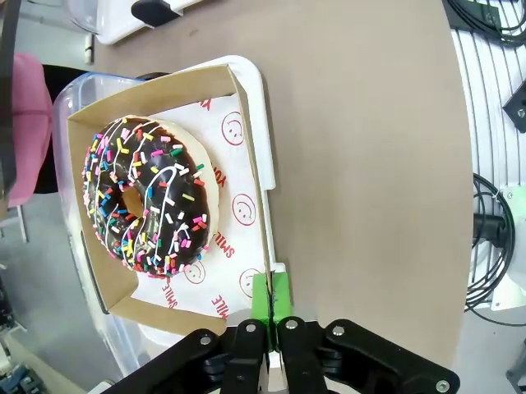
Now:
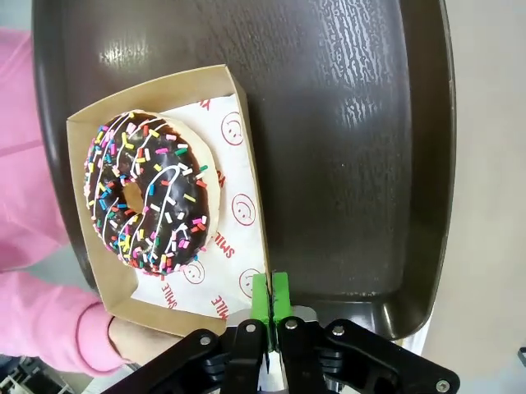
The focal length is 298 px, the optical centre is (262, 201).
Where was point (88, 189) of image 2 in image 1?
moved
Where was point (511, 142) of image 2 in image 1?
[347, 81]
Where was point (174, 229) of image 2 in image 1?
moved
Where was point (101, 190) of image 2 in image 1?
moved
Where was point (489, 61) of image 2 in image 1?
[309, 13]
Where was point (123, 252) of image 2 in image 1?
moved
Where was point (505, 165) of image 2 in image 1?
[343, 106]
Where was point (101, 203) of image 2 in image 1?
moved
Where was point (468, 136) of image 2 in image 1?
[292, 84]
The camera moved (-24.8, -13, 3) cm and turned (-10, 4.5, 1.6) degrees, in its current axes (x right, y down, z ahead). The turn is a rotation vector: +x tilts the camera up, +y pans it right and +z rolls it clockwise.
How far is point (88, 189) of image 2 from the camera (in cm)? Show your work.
In image 1: it moved, so can't triangulate
Estimated depth ~ 15.8 cm
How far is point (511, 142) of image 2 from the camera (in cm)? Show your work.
In image 1: (347, 81)
Lens distortion: too large to triangulate
Estimated depth ~ 28.2 cm
